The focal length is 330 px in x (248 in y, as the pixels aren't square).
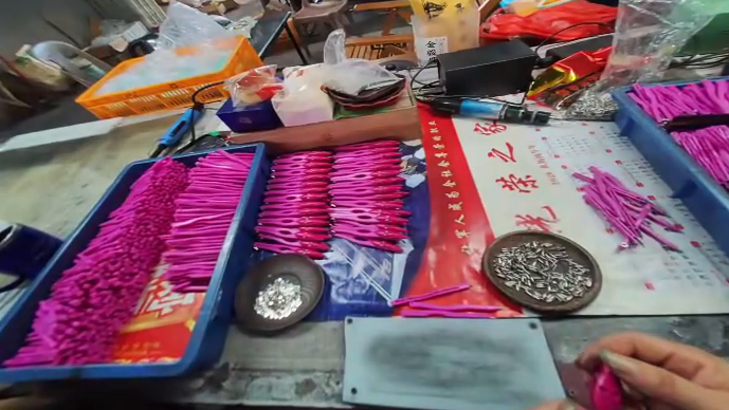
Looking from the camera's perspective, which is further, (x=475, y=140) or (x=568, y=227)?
(x=475, y=140)

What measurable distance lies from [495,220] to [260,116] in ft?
1.381

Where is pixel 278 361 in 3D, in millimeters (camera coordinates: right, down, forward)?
(-96, 223, 417)

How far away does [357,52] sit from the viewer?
147.1 cm

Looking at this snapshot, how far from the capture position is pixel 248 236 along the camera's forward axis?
0.506 m

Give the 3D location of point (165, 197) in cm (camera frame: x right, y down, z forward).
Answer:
(-34.8, -2.1, 57.7)

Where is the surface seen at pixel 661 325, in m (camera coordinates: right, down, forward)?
(0.285, 0.148, 0.367)

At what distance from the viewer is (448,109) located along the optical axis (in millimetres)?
629

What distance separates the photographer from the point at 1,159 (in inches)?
38.95

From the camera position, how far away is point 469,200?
0.495 m

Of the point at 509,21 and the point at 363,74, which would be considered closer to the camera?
the point at 363,74

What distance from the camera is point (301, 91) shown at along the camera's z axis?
1.607ft

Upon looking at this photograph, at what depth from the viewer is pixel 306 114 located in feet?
1.748

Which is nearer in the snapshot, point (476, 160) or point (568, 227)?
point (568, 227)

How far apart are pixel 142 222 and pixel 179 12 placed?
0.951m

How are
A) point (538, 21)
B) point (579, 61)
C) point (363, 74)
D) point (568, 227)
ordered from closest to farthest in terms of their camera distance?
point (568, 227), point (363, 74), point (579, 61), point (538, 21)

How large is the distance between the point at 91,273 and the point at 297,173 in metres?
0.325

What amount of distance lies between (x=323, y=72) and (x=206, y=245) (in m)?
0.405

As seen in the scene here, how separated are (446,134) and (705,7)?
0.387 m

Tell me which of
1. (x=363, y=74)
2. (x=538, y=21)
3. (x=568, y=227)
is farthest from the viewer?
(x=538, y=21)

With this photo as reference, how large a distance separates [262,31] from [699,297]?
6.729 feet

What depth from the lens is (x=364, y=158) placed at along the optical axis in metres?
0.562

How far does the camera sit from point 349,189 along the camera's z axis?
0.529 m
